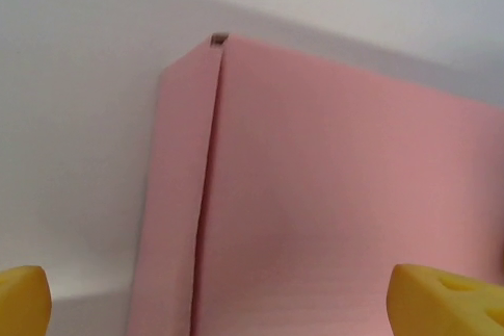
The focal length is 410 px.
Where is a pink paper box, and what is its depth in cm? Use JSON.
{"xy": [307, 174], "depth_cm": 10.9}
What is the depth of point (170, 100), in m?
0.125
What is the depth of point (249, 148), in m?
0.102
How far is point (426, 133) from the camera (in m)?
0.131
